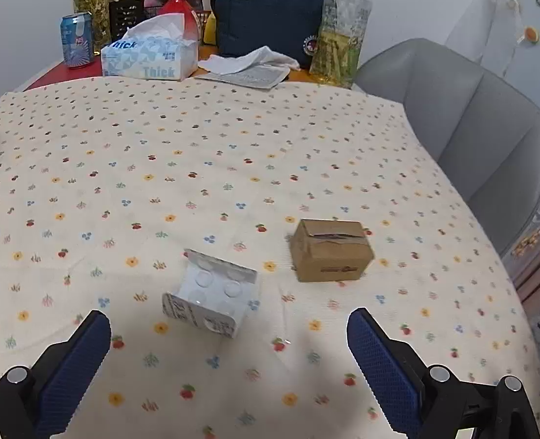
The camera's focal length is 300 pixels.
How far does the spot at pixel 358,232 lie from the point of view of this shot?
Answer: 195 millimetres
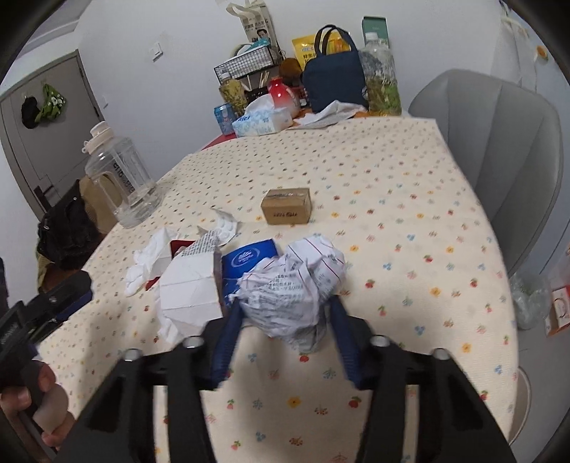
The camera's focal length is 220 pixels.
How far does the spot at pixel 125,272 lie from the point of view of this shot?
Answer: 264 millimetres
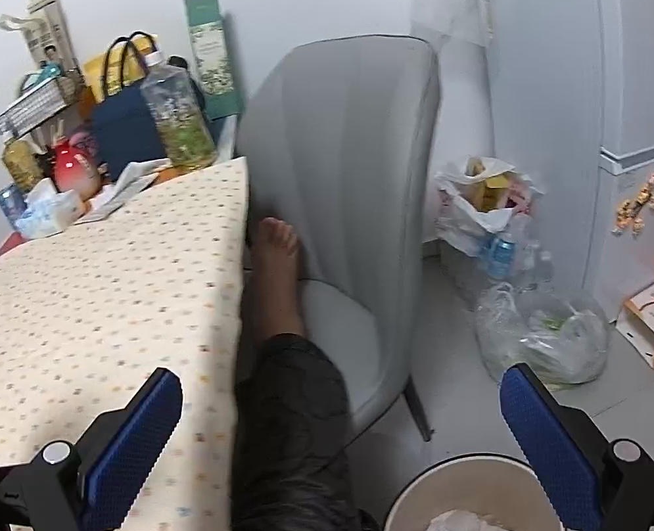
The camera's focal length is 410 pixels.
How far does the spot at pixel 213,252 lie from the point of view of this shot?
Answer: 458 millimetres
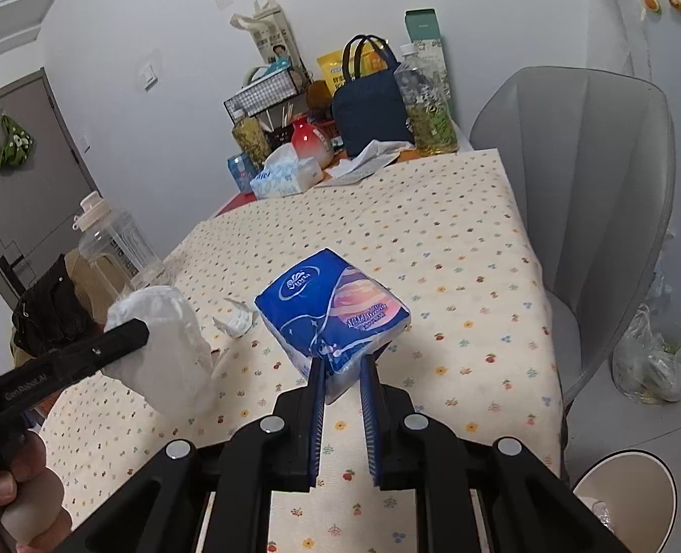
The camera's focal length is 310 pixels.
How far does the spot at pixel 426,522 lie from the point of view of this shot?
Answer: 45 millimetres
